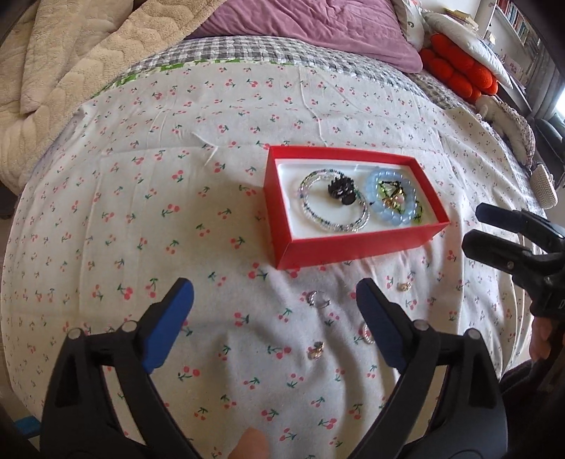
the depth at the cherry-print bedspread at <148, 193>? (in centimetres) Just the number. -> 19.7
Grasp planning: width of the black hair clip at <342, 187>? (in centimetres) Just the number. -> 2.5
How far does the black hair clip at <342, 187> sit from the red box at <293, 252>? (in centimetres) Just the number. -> 7.0
